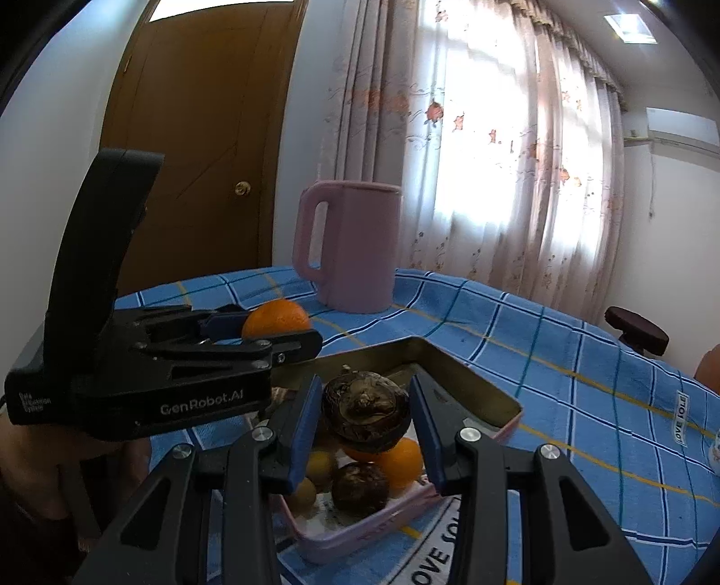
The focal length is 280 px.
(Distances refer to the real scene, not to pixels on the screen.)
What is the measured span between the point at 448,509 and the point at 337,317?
1.052 feet

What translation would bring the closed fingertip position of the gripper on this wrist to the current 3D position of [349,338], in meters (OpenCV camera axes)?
(-0.019, 0.002, 0.236)

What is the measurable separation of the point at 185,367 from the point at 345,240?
363 mm

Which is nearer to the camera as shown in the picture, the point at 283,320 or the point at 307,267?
the point at 283,320

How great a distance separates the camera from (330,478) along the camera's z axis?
6.42 inches

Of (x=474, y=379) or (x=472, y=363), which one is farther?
(x=472, y=363)

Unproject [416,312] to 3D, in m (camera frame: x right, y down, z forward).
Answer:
(0.094, 0.004, 0.477)

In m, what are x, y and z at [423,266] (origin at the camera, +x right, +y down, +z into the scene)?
(0.255, -0.182, 1.139)

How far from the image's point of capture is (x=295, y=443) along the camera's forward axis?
0.073 meters

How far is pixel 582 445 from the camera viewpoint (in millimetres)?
191

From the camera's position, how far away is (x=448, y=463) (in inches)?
2.58

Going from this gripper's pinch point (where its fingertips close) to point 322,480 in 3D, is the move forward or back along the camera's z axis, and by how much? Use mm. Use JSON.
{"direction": "forward", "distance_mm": 31}

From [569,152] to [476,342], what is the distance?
1.686 m

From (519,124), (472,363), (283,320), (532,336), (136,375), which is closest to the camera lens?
(136,375)

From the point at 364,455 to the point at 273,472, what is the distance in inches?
4.24

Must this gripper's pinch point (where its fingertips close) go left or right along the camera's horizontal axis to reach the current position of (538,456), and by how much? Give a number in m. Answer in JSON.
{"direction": "right", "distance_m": 0.049}

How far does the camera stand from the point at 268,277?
1.595ft

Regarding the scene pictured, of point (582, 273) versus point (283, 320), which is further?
point (582, 273)

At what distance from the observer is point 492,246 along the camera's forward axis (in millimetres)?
1247

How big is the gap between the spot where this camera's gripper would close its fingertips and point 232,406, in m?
0.063

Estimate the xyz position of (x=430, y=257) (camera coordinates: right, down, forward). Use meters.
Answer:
(0.291, -0.228, 1.160)

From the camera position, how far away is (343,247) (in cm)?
42.8

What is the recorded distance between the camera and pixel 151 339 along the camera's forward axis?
0.124 meters

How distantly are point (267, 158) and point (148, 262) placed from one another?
2.012 ft

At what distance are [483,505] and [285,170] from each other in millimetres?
1114

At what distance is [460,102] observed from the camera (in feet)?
3.002

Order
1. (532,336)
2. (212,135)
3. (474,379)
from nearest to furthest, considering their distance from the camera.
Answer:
(474,379) < (532,336) < (212,135)
